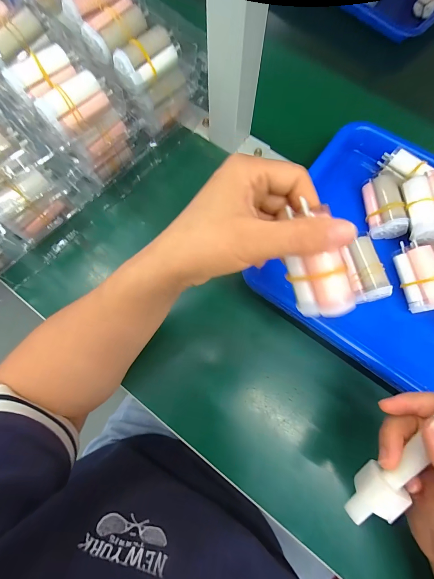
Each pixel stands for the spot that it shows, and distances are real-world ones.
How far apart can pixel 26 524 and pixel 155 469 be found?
139 millimetres

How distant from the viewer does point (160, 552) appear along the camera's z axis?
0.581 feet

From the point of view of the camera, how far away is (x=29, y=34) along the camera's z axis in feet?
0.886

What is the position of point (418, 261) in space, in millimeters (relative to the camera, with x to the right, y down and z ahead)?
(196, -27, 266)

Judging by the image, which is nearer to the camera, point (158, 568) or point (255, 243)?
point (255, 243)

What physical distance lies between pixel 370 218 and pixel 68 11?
38.8cm

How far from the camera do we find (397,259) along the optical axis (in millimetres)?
277

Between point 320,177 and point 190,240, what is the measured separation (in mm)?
220

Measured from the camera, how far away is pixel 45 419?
21.2 centimetres

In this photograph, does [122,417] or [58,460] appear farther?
[122,417]

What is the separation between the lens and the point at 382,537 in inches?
9.21

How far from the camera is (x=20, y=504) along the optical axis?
161 mm

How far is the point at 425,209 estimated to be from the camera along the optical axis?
265 millimetres

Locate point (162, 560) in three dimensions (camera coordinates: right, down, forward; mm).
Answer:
(-35, 173, 175)

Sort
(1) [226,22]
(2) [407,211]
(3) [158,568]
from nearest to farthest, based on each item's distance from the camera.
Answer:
1. (3) [158,568]
2. (1) [226,22]
3. (2) [407,211]

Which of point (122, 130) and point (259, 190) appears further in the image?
point (122, 130)

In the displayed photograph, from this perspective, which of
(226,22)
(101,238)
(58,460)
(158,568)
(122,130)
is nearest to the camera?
(158,568)

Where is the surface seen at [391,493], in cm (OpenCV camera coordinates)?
(11.9, 13.9, 18.7)

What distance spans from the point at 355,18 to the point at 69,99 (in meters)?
0.461

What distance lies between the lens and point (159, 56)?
275 millimetres

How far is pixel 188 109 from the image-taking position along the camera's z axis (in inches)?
14.36

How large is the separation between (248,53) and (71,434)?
0.371 metres

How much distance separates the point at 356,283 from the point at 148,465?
276 mm
